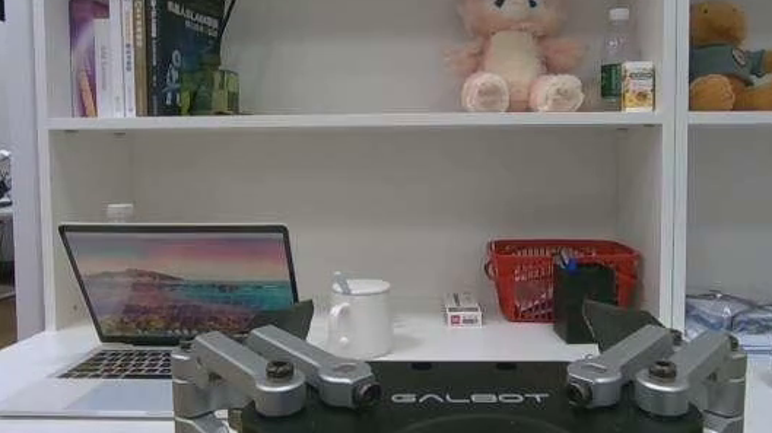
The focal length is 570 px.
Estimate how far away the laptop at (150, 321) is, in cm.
70.0
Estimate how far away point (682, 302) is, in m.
0.872
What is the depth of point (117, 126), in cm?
90.4
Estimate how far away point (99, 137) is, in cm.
104.1
